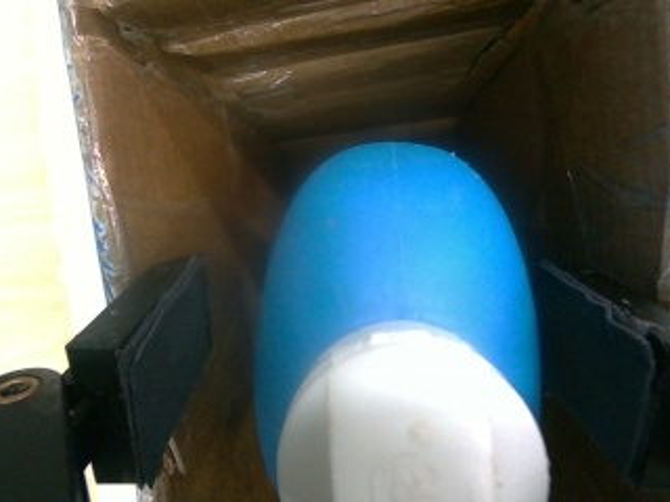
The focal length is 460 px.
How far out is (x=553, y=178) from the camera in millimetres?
114

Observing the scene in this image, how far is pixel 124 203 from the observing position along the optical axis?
8.7 centimetres

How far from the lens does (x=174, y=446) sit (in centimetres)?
8.3

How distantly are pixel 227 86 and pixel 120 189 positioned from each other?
6.5 centimetres

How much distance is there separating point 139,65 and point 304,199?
0.050m

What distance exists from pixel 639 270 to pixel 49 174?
0.295 metres

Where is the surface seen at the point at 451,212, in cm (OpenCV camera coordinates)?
(1.9, -0.6, 7.5)

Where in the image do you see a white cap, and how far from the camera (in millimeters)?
(413, 417), 47 millimeters

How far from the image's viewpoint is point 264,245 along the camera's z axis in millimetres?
172

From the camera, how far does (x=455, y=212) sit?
0.075 m

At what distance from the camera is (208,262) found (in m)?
0.113

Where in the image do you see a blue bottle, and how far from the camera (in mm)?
[396, 241], 71 mm

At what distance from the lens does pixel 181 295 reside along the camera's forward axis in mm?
78

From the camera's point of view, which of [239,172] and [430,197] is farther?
[239,172]

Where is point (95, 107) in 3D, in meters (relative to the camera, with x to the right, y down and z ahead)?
(-0.044, -0.026, 0.082)

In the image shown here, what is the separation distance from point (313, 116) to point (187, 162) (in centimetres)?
8.1

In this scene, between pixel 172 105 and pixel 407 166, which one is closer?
pixel 407 166

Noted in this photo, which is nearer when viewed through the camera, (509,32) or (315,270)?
(315,270)

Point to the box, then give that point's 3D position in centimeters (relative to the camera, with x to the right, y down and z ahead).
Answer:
[170,189], at (-3.9, -1.5, 10.6)

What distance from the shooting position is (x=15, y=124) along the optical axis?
270 mm
